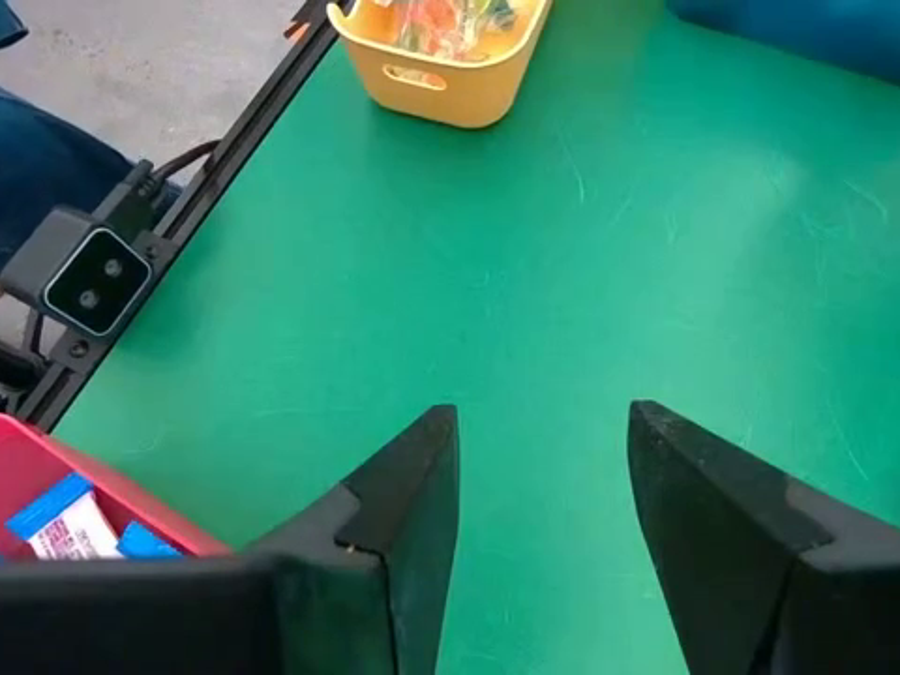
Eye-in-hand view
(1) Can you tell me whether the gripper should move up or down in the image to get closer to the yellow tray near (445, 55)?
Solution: up
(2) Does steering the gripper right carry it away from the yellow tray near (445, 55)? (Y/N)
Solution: Y
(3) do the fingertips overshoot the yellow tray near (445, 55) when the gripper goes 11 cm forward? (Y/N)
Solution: N
